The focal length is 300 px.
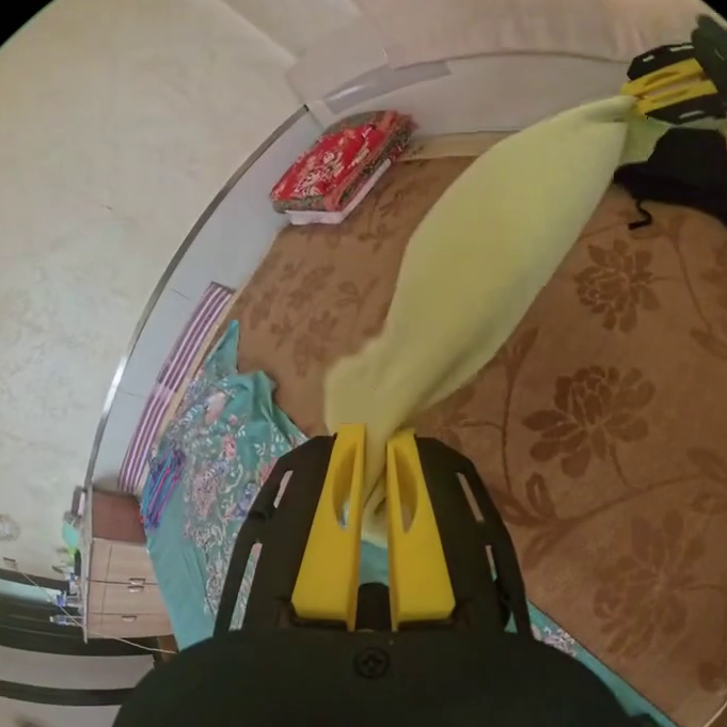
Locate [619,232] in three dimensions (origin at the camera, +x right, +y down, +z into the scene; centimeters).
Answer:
(46.9, -28.0, 42.6)

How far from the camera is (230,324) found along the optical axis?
1197 millimetres

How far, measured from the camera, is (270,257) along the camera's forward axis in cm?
124.9

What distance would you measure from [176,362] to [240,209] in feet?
2.367

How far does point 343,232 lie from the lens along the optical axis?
96.8cm

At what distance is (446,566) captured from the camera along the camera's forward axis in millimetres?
60

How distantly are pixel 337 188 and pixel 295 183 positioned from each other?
0.240 metres

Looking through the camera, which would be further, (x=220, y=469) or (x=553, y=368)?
(x=220, y=469)

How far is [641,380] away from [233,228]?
4.633 ft

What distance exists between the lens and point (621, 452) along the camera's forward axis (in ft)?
1.008

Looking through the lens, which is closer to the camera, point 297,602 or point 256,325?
point 297,602

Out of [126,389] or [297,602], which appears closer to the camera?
[297,602]

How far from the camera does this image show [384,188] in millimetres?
937

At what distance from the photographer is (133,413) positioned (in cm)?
122.8

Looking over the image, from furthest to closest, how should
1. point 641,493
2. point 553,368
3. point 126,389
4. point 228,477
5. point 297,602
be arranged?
point 126,389
point 228,477
point 553,368
point 641,493
point 297,602

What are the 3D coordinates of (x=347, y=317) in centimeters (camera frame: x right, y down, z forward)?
(-4.0, -11.6, 76.4)

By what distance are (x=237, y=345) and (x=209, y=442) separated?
37.0 centimetres

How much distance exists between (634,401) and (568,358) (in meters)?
0.124

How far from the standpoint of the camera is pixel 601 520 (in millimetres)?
284

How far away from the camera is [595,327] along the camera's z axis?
0.402 m

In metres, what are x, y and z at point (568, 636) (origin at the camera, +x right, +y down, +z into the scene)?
(0.276, 0.344, 0.226)

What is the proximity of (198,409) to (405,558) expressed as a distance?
1250 millimetres

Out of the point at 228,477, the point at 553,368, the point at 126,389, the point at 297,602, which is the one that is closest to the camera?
the point at 297,602
